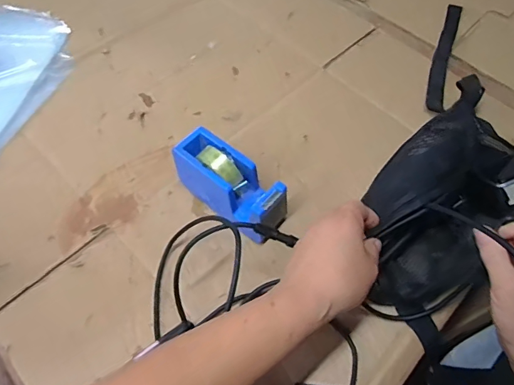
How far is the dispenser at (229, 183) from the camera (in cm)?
48.5
